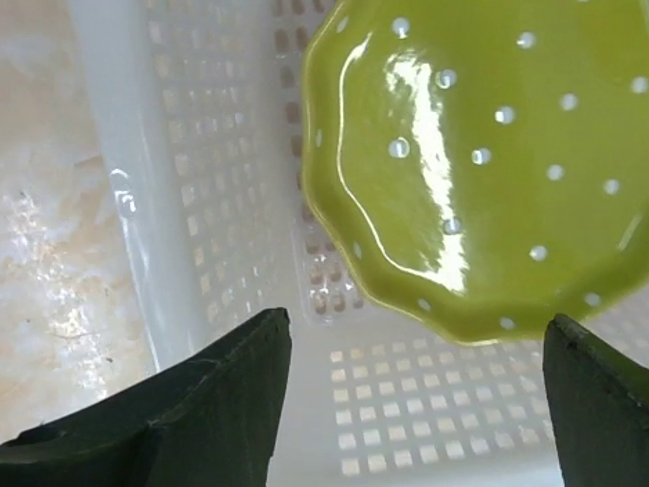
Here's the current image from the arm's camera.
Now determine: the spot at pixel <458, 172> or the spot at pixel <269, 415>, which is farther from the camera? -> spot at pixel <458, 172>
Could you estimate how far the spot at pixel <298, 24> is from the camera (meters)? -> 0.277
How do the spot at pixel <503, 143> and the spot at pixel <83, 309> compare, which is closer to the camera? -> spot at pixel <503, 143>
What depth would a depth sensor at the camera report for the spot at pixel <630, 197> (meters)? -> 0.271
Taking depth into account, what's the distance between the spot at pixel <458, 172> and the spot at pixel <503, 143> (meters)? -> 0.024
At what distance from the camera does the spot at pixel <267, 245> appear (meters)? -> 0.292
